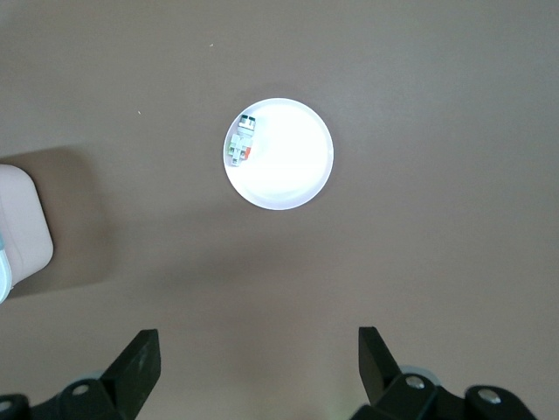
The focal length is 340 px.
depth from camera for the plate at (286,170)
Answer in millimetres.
584 mm
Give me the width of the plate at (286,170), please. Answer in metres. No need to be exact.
0.18 m
